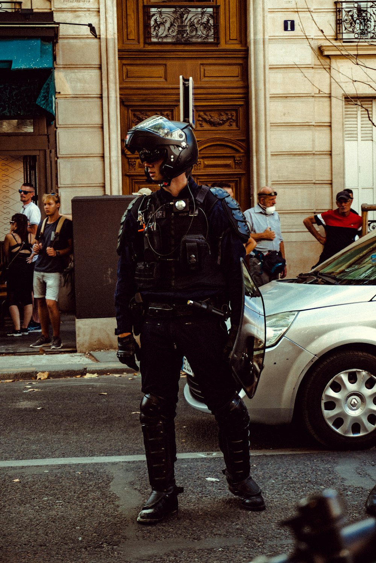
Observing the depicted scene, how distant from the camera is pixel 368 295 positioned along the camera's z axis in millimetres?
4719

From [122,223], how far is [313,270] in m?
2.37

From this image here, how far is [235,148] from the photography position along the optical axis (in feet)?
43.9

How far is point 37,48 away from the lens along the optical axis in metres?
11.6

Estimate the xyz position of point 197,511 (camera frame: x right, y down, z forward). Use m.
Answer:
(0.05, 1.16, 3.63)

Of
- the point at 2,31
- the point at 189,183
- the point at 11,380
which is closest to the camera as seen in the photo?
the point at 189,183

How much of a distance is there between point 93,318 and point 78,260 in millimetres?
710

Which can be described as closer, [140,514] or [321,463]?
[140,514]

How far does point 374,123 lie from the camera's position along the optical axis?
13289 millimetres

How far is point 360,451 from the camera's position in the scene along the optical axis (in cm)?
457

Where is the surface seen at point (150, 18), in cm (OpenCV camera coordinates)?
(-67, -475, 1295)

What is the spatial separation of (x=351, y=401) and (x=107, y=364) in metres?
3.67

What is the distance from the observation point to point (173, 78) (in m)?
13.1

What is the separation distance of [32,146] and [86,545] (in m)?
10.3

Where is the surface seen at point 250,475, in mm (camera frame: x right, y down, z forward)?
(333, 1038, 3848)

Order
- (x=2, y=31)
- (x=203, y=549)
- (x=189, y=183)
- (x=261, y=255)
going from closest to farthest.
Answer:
(x=203, y=549) < (x=189, y=183) < (x=261, y=255) < (x=2, y=31)

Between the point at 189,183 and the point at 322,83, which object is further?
the point at 322,83

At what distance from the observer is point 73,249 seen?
8656mm

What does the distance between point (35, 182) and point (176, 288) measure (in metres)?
9.67

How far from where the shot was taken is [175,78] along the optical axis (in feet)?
42.9

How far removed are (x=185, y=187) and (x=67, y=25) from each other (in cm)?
980

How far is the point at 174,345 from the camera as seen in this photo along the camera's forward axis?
3.64 m

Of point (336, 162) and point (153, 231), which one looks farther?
point (336, 162)
